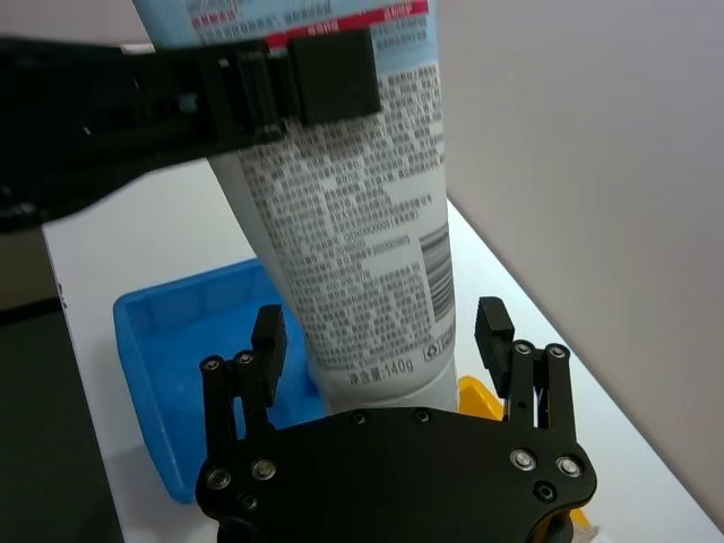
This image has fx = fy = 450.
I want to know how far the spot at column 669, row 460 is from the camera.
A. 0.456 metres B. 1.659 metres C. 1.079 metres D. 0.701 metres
A. 0.456 metres
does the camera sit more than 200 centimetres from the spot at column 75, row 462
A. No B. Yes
A. No
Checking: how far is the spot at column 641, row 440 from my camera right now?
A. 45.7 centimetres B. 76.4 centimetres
A. 45.7 centimetres
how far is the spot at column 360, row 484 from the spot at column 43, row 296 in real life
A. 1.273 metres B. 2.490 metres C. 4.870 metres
A. 1.273 metres
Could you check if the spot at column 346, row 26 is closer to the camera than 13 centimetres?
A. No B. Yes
B. Yes
